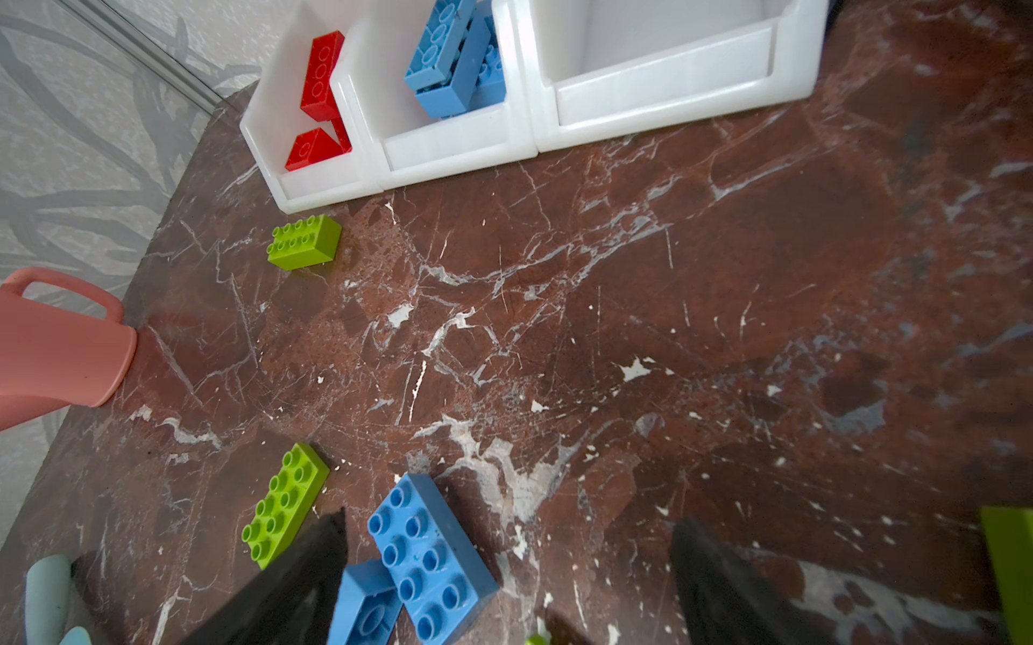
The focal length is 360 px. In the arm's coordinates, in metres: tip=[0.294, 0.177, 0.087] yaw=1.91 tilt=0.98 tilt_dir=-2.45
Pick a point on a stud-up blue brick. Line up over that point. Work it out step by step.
Stud-up blue brick: pixel (446, 585)
Where the gripper would land: (583, 519)
Offset right in the image: about -0.054 m
Offset up in the image: about -0.022 m
Image right, in the arm's axes = (cos(yaw), sin(yaw)) = (cos(1.91), sin(1.91)) = (-0.333, 0.943)
Image up, in the arm's axes = (-sin(yaw), cos(yaw)) = (-0.943, -0.333)
Move = offset right * image right + offset up * image up = -0.054 * (-0.333, 0.943) + (-0.022) * (-0.943, -0.333) = (0.039, -0.044) m
New position = tip + move = (0.294, 0.177) + (0.039, -0.044) = (0.333, 0.133) m
Distance to move = sqrt(0.039^2 + (-0.044)^2) = 0.059 m
Lined up to begin with (within 0.02 m)? 0.059 >= 0.02, so no
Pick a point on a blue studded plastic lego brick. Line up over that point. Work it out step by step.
Blue studded plastic lego brick: pixel (436, 55)
Where the gripper would land: (583, 519)
Offset right in the image: about -0.050 m
Offset up in the image: about 0.248 m
Image right, in the arm's axes = (cos(yaw), sin(yaw)) = (cos(1.91), sin(1.91)) = (-0.333, 0.943)
Image up, in the arm's axes = (-sin(yaw), cos(yaw)) = (-0.943, -0.333)
Move = offset right * image right + offset up * image up = -0.050 * (-0.333, 0.943) + 0.248 * (-0.943, -0.333) = (-0.217, -0.130) m
New position = tip + move = (0.294, 0.177) + (-0.217, -0.130) = (0.077, 0.047) m
Distance to move = sqrt((-0.217)^2 + (-0.130)^2) = 0.253 m
Lined up to begin with (within 0.02 m)? 0.253 >= 0.02, so no
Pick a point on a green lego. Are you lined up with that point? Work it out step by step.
Green lego: pixel (281, 511)
Where the gripper would land: (583, 519)
Offset right in the image: about -0.189 m
Offset up in the image: about 0.003 m
Image right, in the arm's axes = (cos(yaw), sin(yaw)) = (cos(1.91), sin(1.91)) = (-0.333, 0.943)
Image up, in the arm's axes = (-sin(yaw), cos(yaw)) = (-0.943, -0.333)
Move = offset right * image right + offset up * image up = -0.189 * (-0.333, 0.943) + 0.003 * (-0.943, -0.333) = (0.060, -0.179) m
New position = tip + move = (0.294, 0.177) + (0.060, -0.179) = (0.354, -0.002) m
Distance to move = sqrt(0.060^2 + (-0.179)^2) = 0.189 m
Lined up (within 0.02 m)? 0.189 >= 0.02, so no
